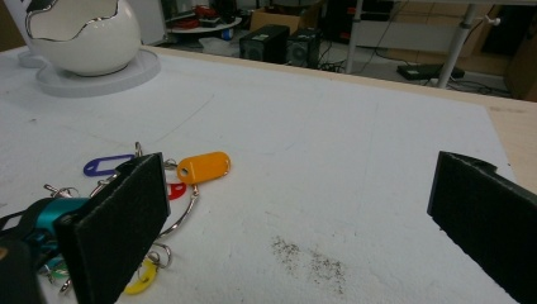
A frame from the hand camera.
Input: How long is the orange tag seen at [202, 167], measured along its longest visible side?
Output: 4cm
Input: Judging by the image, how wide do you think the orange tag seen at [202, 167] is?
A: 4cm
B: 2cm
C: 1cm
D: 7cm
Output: B
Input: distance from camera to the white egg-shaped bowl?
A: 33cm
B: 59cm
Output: A
